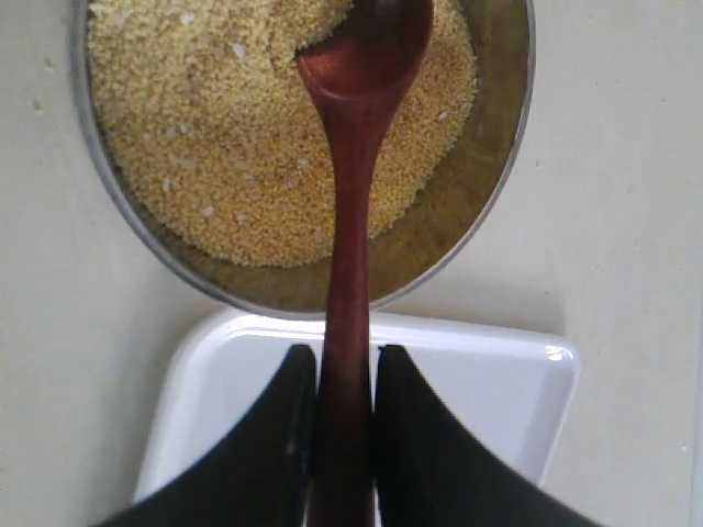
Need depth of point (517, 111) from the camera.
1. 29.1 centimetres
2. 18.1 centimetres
2
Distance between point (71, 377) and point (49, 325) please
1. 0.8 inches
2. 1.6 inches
1
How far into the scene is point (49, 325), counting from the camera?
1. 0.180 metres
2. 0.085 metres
1
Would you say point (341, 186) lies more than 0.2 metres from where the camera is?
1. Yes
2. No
2
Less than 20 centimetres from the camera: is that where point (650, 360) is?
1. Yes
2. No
2
